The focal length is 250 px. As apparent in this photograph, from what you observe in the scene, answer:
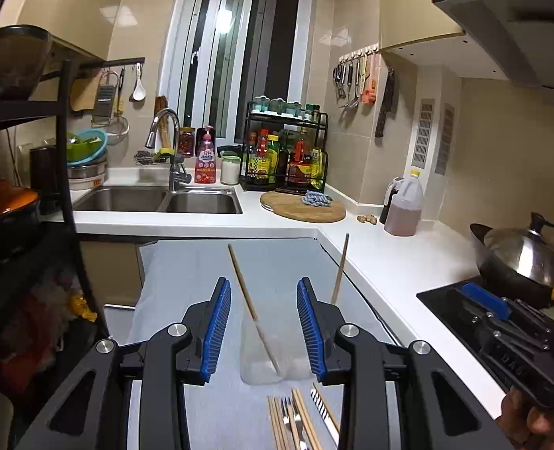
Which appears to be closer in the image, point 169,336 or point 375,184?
point 169,336

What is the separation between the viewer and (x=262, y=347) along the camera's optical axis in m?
0.29

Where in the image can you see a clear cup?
(265, 362)

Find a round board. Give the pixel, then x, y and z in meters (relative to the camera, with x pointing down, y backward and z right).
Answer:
(305, 208), at (-0.061, -0.921, 0.108)

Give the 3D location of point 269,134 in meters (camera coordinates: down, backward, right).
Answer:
(-0.451, -1.160, -0.036)

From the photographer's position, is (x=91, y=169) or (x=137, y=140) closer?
(x=91, y=169)

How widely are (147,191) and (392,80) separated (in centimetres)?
116.4

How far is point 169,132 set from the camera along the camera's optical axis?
3.613 ft

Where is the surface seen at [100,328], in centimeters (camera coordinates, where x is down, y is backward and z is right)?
(40.2, -69.2, -66.7)

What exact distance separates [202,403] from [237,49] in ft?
4.77

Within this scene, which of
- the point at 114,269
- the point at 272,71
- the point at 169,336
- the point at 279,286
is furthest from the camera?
the point at 272,71

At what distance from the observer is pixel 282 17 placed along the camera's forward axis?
1.02 metres

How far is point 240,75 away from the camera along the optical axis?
1131 millimetres

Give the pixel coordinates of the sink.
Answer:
[158, 198]

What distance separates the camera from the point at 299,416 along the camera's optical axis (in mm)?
272

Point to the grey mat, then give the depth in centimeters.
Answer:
(201, 282), 53.8 centimeters

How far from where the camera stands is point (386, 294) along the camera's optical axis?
49.4 centimetres

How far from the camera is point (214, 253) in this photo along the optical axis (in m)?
0.66

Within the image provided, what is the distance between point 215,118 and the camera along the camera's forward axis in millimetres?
1212

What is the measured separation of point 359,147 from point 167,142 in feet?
3.01

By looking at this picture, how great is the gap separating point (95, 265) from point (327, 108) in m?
1.26
